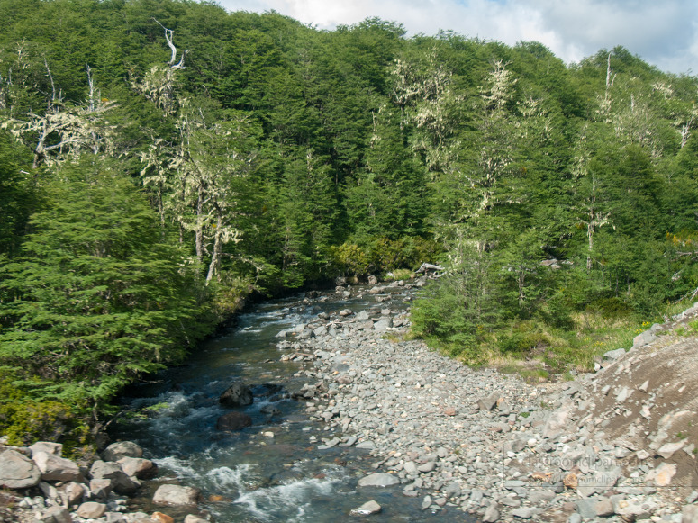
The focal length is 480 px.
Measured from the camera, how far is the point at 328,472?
1190 centimetres

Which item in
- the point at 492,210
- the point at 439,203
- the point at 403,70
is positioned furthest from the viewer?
the point at 403,70

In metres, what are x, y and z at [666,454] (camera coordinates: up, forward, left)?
(-3.86, 9.85, -6.35)

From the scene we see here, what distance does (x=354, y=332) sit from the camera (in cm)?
2453

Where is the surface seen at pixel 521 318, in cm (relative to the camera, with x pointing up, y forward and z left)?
(-246, 2110, -743)

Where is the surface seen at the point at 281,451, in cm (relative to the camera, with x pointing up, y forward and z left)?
(-515, 1302, 184)

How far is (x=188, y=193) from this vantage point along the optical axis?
28.2m

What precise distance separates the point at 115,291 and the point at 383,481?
28.5 feet

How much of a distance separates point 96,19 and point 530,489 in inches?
3187

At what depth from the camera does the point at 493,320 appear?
65.4ft

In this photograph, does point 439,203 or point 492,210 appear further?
point 439,203

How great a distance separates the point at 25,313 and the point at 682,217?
33817mm

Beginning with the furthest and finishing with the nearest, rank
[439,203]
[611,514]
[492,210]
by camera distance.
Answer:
[439,203], [492,210], [611,514]

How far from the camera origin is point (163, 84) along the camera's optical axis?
43981mm

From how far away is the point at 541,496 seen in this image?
32.9 ft

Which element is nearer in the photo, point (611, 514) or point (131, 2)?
point (611, 514)

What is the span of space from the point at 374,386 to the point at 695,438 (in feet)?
30.9

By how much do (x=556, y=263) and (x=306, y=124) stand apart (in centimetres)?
3622

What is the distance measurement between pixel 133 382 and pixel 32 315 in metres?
6.10

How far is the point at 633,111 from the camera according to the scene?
49.7 metres

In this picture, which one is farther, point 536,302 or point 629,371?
point 536,302

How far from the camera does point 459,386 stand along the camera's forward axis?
16.2 m

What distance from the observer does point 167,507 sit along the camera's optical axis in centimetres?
1003
